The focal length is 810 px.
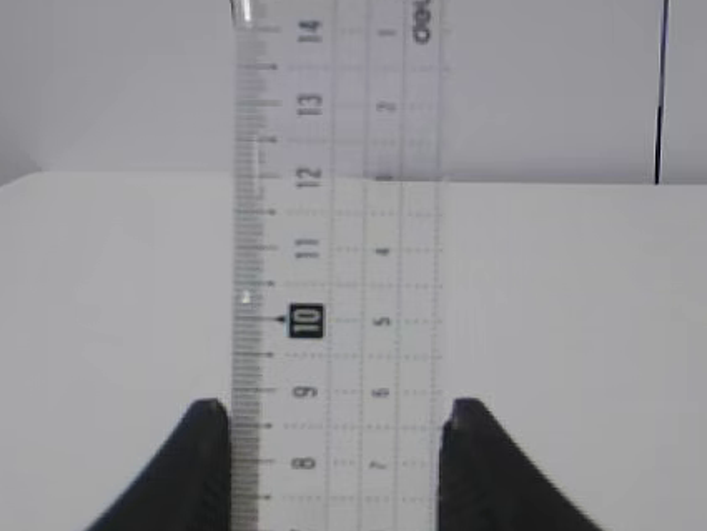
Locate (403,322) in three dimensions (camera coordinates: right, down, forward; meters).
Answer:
(0.007, 0.008, 0.116)

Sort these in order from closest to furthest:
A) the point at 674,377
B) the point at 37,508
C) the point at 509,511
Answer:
1. the point at 509,511
2. the point at 37,508
3. the point at 674,377

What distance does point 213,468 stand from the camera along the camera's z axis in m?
0.096

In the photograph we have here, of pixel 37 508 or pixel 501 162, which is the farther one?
pixel 501 162

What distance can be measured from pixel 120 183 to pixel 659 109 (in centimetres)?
56.4

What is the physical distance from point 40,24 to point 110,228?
29.4 centimetres

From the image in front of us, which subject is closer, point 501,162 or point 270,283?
point 270,283

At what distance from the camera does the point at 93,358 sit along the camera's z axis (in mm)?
536

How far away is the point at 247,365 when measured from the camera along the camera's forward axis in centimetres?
11.5

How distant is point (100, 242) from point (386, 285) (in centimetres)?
66.6

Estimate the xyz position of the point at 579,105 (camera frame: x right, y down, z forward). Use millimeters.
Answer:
(211, -149, 764)

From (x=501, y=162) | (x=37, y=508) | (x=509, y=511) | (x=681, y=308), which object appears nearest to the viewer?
(x=509, y=511)

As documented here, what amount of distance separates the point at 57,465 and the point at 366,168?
374 mm

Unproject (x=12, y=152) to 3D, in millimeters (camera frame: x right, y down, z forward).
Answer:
(-418, -139, 996)

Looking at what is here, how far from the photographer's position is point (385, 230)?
114mm

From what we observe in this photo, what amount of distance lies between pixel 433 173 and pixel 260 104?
26mm

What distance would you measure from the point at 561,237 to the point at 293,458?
0.562m

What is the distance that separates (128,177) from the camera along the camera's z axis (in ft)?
3.041

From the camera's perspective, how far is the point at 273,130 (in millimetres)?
112

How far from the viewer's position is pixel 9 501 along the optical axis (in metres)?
0.406

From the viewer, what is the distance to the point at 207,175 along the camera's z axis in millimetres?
901

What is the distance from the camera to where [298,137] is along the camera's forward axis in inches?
4.40

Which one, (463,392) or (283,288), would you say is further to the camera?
(463,392)
